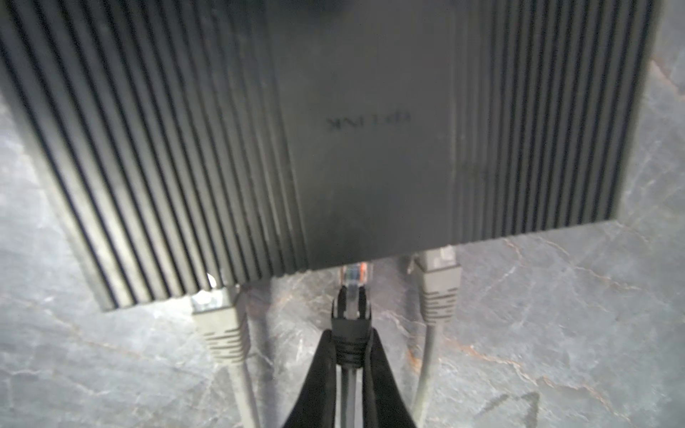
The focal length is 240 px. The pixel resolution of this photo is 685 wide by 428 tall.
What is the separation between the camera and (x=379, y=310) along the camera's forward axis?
10.1 cm

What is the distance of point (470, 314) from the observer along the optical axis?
108mm

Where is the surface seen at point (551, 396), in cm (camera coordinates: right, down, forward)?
(11.1, 9.7, 13.0)

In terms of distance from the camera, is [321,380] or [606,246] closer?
[321,380]

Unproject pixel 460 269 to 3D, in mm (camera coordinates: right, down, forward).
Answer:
(41, 21, 85)

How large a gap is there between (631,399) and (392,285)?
17.0 centimetres

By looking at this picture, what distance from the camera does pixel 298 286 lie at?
0.308 feet

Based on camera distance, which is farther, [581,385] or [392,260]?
[581,385]

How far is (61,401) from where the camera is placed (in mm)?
95

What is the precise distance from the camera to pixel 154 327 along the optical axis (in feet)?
0.300

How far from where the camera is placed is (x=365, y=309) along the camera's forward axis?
0.081 metres

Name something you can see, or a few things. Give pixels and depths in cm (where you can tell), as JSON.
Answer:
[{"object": "black plug", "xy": [352, 300], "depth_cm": 8.1}, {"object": "switch", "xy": [259, 129]}]

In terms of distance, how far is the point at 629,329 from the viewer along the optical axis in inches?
4.87

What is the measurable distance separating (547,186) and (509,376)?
0.355 feet

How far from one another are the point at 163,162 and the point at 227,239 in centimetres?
2.0

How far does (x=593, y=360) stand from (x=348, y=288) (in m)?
0.147

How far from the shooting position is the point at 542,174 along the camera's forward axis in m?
0.063

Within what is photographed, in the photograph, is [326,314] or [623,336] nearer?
[326,314]
